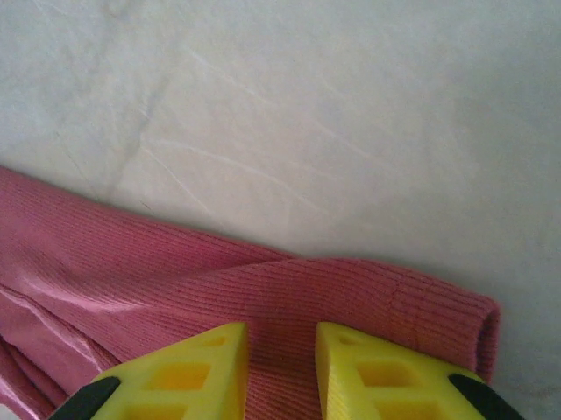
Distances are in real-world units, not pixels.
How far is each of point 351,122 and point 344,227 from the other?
0.083 feet

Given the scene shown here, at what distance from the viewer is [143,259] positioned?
0.125m

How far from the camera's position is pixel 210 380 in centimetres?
6.2

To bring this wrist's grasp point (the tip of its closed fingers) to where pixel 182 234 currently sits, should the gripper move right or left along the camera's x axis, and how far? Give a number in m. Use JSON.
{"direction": "left", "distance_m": 0.033}

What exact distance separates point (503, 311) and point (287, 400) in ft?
0.200

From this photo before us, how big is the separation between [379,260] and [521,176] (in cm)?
3.4

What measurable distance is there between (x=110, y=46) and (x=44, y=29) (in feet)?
0.141

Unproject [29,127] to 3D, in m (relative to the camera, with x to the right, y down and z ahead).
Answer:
(-0.117, -0.040, 0.162)

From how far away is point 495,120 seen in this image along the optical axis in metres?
0.064

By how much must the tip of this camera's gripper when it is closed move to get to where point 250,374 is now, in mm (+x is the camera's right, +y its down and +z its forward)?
(-9, 14, 9)

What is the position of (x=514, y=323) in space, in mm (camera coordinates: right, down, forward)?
(49, 23, 71)

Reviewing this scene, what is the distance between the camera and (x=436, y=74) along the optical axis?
0.222 ft

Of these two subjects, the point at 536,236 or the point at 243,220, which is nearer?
the point at 536,236

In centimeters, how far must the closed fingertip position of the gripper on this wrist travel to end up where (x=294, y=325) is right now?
0.5

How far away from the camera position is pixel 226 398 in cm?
6.3

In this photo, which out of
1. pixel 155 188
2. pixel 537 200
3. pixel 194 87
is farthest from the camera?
pixel 155 188

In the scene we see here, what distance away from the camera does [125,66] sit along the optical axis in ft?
0.379

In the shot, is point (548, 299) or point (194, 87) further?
point (194, 87)

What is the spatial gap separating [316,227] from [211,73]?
0.052 metres

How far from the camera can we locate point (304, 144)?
8.7cm

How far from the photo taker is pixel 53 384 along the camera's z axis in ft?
0.627

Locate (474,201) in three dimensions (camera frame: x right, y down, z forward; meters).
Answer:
(0.040, -0.002, 0.069)

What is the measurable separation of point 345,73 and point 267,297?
61mm

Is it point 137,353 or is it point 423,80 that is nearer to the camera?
point 423,80

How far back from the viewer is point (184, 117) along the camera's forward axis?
10.6 cm

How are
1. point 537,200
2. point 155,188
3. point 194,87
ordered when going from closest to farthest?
point 537,200 → point 194,87 → point 155,188

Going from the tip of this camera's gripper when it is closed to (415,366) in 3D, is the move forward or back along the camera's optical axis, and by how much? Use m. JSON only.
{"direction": "back", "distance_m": 0.027}
